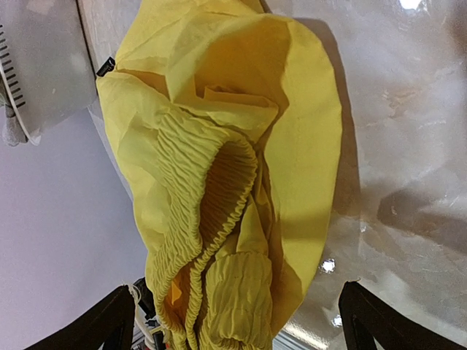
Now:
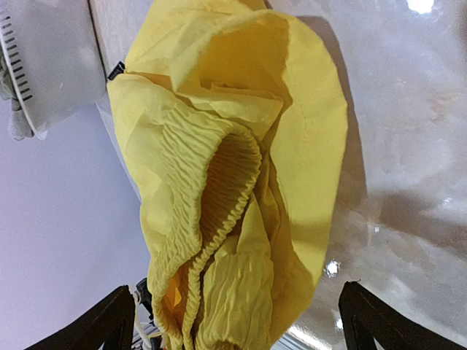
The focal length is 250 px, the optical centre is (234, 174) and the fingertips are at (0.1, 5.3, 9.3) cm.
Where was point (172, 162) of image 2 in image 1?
[168, 167]
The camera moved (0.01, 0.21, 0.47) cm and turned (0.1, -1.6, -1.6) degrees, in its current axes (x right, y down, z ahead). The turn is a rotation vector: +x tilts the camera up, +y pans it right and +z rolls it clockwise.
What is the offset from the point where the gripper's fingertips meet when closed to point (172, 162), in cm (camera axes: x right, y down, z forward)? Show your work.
Same point in image 1: (168, 167)
Lens distortion: small
With the camera's turn undone = (168, 167) rotated by (-0.1, 1.6, 1.6) degrees = (176, 166)
Disparity in x = 176 - 172 = 4 px, too small to triangulate
Depth by eye ~ 13.0 cm
Right of the camera = (x - centre x) * depth / focal length = (172 - 234) * 13.0 / 250 = -3.2 cm
Down from the camera = (y - centre y) * depth / focal length = (162 - 174) * 13.0 / 250 = -0.6 cm
Offset = (right, down, depth) - fingertips = (-3.2, -0.6, 13.0) - (0.1, 5.3, 9.3) = (-3.3, -5.9, 3.7) cm
Would closing now pinch that exact spot? no
